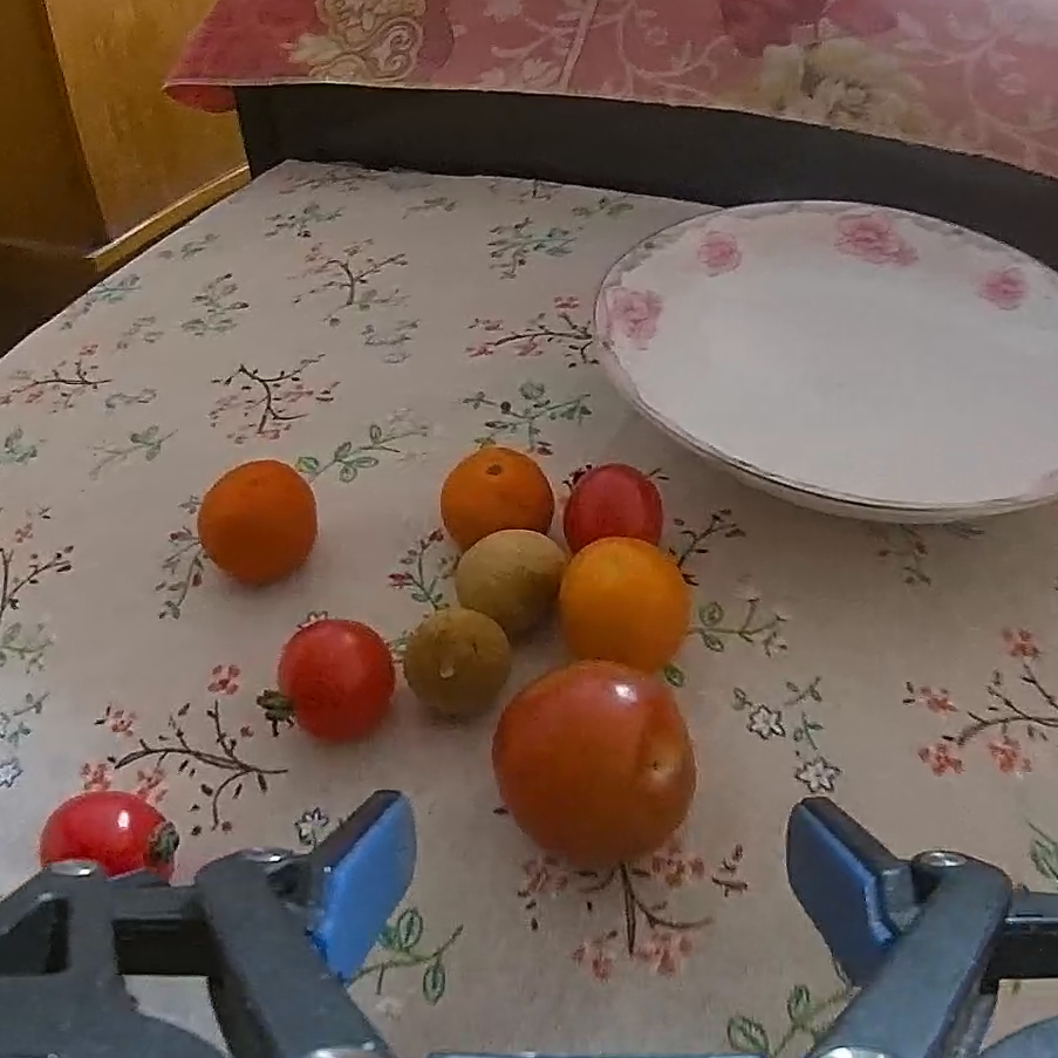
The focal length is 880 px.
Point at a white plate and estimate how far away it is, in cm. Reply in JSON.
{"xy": [867, 363], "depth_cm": 28.8}
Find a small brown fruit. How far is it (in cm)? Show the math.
Location: (457, 660)
Edges: (420, 699), (496, 624)
Span in pixels = √((496 − 420)² + (699 − 624)²) = 107 px
Physical span ≈ 2.6 cm
Distance from the camera = focal length × physical span ÷ span in pixels = 880 × 2.6 ÷ 107 = 21.4 cm
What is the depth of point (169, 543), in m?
0.25
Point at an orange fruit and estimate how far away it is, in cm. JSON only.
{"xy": [254, 527], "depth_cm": 22.7}
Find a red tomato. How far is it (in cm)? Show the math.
Location: (613, 500)
Edges: (564, 511), (661, 500)
Span in pixels = √((661 − 564)² + (511 − 500)²) = 98 px
Physical span ≈ 2.6 cm
Distance from the camera = focal length × physical span ÷ span in pixels = 880 × 2.6 ÷ 98 = 23.3 cm
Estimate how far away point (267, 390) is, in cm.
30.4
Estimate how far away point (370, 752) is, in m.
0.20
